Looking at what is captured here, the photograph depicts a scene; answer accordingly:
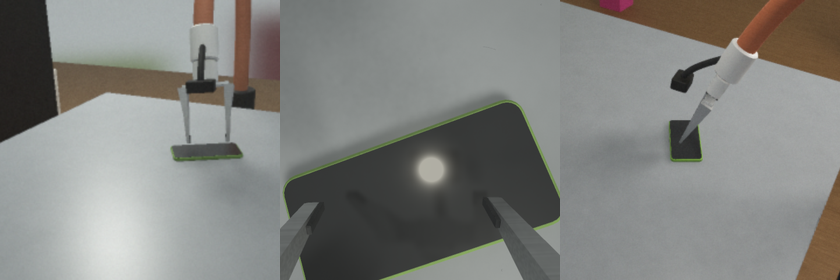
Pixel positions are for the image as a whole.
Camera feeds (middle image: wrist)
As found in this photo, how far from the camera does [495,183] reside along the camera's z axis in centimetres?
12.3

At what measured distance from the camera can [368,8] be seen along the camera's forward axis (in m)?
0.147

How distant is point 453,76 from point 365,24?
0.066 metres

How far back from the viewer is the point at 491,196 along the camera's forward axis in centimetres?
12.2

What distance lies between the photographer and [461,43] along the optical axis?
0.463ft

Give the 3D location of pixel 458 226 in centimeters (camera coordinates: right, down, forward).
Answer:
(2.0, 4.5, 12.2)

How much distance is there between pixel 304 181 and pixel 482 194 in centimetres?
9.9

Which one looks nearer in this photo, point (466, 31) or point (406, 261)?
point (406, 261)

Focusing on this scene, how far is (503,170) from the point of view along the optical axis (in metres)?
0.124

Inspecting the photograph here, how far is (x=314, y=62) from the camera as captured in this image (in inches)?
5.73

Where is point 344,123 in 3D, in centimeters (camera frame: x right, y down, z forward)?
(-4.6, -1.0, 14.0)

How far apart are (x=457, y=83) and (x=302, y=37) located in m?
0.106

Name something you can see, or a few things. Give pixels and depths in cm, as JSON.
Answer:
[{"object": "phone", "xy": [420, 198], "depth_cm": 12.4}]

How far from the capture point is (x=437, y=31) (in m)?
0.143

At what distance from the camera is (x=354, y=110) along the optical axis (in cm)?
14.0

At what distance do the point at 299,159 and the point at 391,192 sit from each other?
62 millimetres
